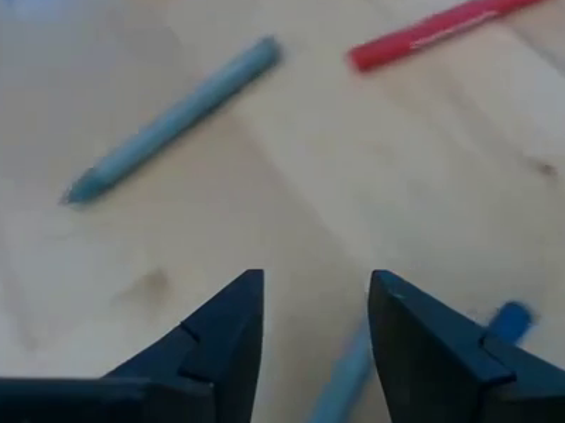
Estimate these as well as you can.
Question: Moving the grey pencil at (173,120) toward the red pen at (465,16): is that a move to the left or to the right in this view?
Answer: right

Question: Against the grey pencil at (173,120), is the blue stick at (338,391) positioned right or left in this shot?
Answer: right

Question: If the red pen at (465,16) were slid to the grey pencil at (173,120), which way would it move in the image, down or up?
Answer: down

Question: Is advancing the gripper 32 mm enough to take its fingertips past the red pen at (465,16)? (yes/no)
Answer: no

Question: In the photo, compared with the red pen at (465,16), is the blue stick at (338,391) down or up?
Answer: down

